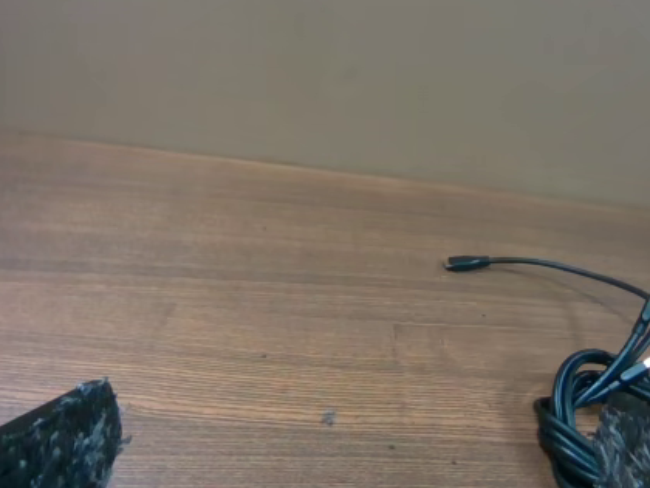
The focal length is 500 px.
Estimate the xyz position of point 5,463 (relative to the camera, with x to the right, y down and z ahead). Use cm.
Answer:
(-4.2, 2.9, 7.0)

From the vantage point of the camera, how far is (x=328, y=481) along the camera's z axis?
27.3 cm

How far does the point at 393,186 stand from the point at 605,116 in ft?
0.908

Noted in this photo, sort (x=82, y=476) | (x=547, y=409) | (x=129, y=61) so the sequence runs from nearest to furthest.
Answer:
(x=82, y=476) < (x=547, y=409) < (x=129, y=61)

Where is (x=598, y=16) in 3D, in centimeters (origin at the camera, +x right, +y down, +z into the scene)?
(30.5, -25.4, 52.9)

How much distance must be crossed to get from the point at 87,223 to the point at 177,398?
22.3 centimetres

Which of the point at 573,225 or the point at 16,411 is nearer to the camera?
the point at 16,411

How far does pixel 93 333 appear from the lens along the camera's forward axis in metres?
0.347

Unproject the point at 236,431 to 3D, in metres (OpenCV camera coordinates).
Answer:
(-0.050, 0.107, 0.294)

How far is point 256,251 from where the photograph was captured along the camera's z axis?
0.452 metres

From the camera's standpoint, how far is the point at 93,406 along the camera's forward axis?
0.090m

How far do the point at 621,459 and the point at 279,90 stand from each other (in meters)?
0.556

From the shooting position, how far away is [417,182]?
0.626 m

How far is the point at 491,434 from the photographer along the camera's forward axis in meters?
0.308

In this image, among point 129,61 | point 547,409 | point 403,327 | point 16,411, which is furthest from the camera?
point 129,61

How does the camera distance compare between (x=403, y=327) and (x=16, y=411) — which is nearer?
(x=16, y=411)

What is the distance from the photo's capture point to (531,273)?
0.474 meters

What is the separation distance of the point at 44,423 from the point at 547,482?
0.288 metres

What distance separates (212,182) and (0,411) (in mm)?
317

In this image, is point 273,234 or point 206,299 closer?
point 206,299

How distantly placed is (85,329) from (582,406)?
339mm

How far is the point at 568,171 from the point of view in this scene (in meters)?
0.626

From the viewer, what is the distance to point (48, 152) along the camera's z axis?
57.3 cm
